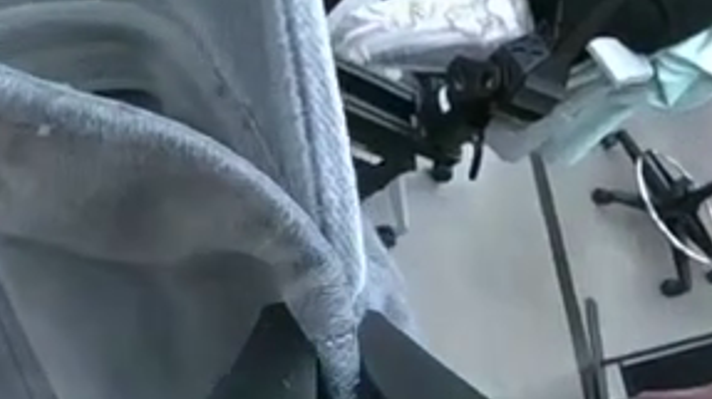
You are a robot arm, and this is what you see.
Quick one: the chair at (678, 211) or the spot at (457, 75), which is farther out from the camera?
the chair at (678, 211)
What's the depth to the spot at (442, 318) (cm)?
215.5 cm
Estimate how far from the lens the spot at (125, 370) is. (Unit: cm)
14.1 cm
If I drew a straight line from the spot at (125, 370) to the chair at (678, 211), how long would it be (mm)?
3243 mm
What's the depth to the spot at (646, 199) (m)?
3.117 m
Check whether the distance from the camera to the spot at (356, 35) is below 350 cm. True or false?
true
